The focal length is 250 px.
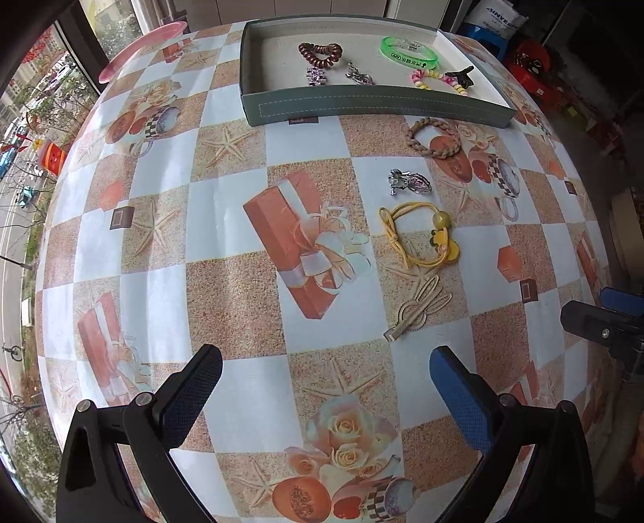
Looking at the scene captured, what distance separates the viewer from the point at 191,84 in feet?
0.64

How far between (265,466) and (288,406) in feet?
0.17

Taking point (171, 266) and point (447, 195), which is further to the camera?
point (447, 195)

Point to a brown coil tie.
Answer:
(320,54)

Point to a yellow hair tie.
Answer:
(419, 237)

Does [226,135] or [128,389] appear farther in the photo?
[226,135]

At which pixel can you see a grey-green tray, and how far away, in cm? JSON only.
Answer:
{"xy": [362, 105], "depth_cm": 17.6}

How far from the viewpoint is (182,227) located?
15.7cm

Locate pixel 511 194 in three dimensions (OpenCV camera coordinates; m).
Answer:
(0.181, -0.078, 0.181)

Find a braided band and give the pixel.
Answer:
(434, 137)

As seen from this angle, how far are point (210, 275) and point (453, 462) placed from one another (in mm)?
226

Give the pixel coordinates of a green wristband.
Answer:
(409,54)

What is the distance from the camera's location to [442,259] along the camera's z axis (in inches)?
5.98

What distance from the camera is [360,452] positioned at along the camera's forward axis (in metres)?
0.13

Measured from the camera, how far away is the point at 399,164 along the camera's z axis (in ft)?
0.58

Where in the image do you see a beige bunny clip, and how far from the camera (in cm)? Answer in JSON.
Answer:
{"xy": [419, 311], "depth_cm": 15.1}

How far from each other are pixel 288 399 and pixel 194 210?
5.74 inches

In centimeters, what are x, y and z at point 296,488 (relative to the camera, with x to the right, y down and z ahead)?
(-1.9, 14.7, 12.3)

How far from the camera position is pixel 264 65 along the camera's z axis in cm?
19.9

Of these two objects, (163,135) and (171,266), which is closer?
(171,266)

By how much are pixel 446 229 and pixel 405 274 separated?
5.1 cm

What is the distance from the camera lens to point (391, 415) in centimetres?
13.9

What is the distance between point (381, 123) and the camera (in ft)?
0.62
